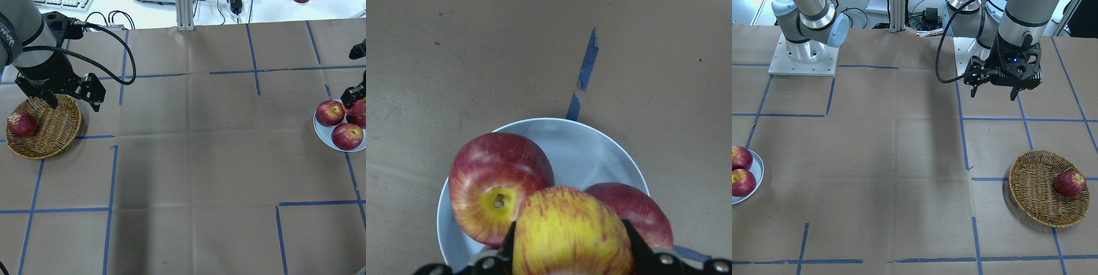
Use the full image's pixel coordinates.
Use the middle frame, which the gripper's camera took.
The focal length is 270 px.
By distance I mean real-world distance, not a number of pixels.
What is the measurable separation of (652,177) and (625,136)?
0.047 meters

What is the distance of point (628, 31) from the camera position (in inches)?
8.82

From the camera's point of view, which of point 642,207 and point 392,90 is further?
point 392,90

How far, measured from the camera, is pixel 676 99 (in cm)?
23.2

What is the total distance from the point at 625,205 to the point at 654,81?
0.115 metres

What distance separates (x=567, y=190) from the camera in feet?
0.430

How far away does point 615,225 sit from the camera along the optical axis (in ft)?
0.385

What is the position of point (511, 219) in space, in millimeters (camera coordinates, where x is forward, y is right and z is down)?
(169, -24, 52)

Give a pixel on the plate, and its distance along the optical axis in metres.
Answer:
(583,149), 0.225 metres

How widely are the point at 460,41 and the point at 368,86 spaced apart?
88mm

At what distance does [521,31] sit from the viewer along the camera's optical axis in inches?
8.75

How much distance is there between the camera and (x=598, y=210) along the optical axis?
11.9cm

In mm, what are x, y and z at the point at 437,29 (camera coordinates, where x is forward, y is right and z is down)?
(220, -93, -90)

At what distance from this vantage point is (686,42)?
0.226 meters

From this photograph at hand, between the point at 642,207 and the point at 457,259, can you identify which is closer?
the point at 642,207

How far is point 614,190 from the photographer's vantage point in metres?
0.192

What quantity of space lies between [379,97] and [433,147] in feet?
0.202
